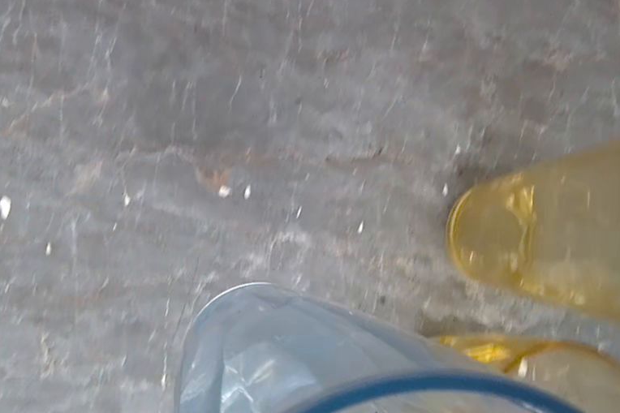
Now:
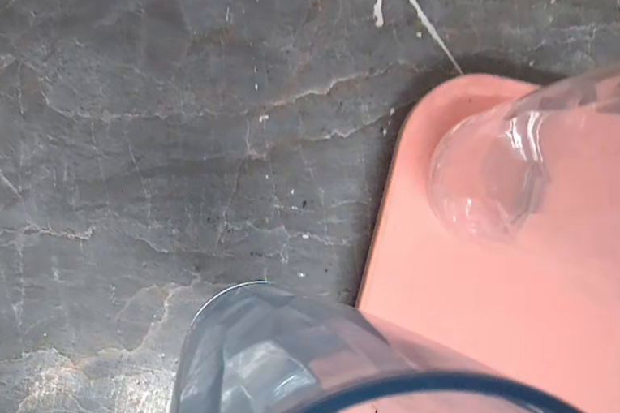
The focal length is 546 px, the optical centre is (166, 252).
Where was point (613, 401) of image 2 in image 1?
out of view
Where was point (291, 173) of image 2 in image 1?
out of view
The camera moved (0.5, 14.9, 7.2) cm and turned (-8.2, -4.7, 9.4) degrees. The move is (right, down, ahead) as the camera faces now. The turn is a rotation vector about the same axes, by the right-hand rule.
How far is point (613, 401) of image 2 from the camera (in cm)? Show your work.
Same point in image 1: out of view, so can't triangulate
Depth by eye ≈ 28.5 cm
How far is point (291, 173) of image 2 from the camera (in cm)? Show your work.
Same point in image 1: out of view, so can't triangulate
Depth by eye ≈ 27.2 cm
